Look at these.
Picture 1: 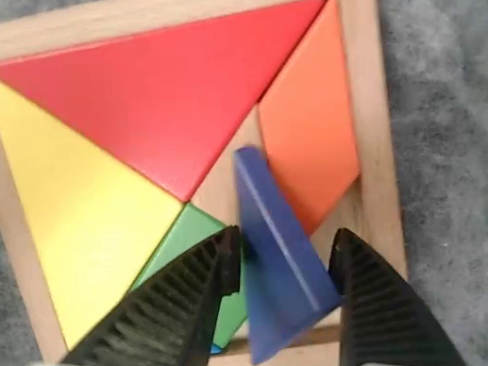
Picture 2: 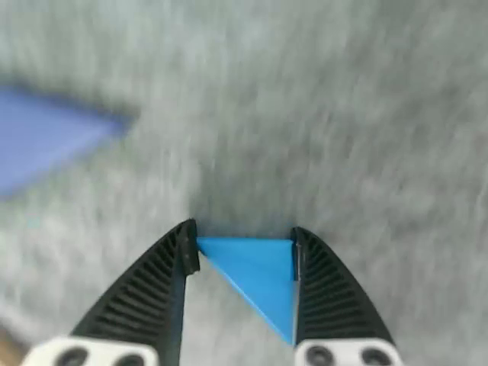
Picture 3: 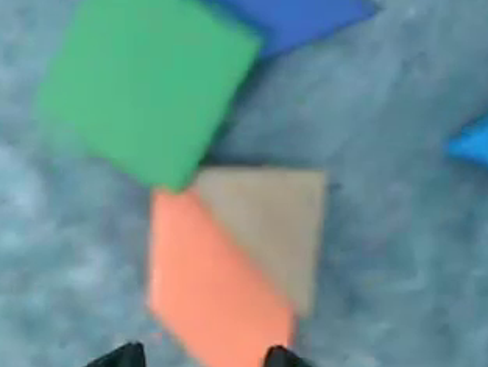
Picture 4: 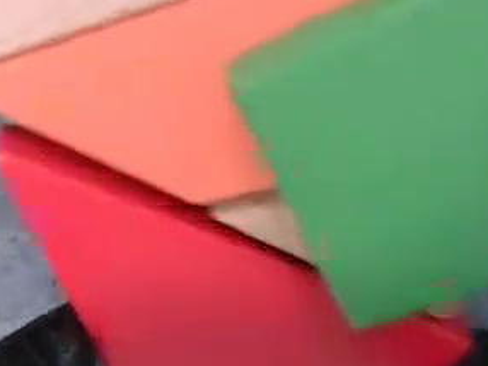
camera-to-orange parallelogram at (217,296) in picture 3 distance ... 6.4 inches
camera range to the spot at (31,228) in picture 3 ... 6.4 inches
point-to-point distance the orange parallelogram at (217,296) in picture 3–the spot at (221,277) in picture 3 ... 0.2 inches
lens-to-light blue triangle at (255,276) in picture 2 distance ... 4.5 inches
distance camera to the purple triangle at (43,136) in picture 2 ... 4.1 inches
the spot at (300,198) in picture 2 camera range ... 4.6 inches
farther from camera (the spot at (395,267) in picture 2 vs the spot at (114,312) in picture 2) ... the spot at (395,267) in picture 2
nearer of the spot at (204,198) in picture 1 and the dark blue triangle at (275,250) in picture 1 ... the dark blue triangle at (275,250) in picture 1
